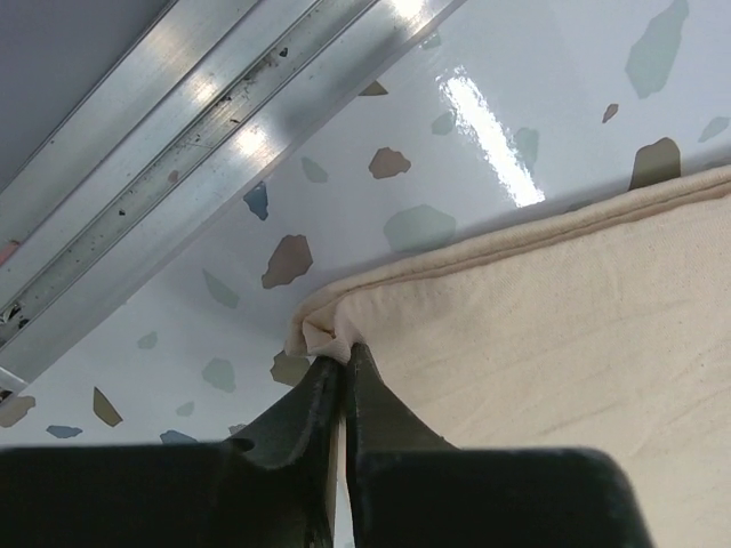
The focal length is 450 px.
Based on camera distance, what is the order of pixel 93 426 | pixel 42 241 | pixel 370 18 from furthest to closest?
1. pixel 93 426
2. pixel 42 241
3. pixel 370 18

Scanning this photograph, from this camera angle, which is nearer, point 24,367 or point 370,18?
point 370,18

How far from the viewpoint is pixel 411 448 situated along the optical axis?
0.235 feet

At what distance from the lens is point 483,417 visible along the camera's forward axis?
165 millimetres

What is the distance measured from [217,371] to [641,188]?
14.4 centimetres

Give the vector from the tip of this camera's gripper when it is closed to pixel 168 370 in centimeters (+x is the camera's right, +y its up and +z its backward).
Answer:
(-6.1, -0.7, -0.1)

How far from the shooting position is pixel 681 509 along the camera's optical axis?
0.662 feet

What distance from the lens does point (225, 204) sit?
0.125m

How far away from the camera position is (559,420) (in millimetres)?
169

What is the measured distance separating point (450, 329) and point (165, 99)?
0.104 m

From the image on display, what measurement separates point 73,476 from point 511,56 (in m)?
0.120

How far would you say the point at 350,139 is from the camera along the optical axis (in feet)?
0.388

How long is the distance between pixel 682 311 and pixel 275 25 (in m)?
0.152

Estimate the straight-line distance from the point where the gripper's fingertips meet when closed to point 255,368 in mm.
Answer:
32

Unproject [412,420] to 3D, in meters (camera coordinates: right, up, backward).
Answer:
(0.008, -0.028, -0.086)

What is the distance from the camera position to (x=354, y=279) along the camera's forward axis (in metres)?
0.136

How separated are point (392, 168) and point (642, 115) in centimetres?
6.9

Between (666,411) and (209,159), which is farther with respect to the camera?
(666,411)

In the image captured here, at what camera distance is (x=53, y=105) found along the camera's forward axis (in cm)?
11.0

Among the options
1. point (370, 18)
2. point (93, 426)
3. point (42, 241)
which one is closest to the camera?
point (370, 18)

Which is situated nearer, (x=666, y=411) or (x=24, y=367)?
(x=24, y=367)

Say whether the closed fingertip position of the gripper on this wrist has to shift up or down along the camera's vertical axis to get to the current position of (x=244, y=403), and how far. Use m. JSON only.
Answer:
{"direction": "down", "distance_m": 0.020}

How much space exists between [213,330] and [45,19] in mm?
90

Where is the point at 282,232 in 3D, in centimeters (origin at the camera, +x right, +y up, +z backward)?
(-2.6, 1.3, -12.9)

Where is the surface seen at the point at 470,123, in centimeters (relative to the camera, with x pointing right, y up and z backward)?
(2.6, 4.1, -11.8)

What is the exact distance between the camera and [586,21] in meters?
0.108

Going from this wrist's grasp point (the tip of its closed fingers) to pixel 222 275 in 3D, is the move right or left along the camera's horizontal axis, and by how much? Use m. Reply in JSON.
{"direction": "left", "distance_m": 0.037}
